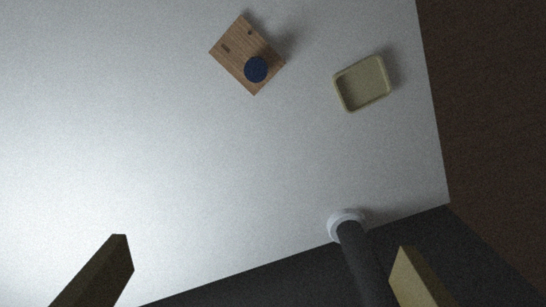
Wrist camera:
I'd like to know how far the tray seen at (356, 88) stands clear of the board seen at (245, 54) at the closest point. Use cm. 8.6
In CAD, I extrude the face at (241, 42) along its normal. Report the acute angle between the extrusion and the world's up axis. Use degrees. 0
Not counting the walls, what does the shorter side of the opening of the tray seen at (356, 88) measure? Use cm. 7.0
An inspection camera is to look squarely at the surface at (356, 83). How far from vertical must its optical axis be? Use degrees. 0
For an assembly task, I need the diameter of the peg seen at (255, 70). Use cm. 3.8
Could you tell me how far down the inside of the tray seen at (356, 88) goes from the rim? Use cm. 1.2
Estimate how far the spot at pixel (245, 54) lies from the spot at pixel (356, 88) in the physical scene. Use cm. 20.6
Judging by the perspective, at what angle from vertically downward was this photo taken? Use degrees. 26
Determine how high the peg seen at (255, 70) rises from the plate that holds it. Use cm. 3.8
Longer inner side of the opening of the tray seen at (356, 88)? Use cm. 7.9
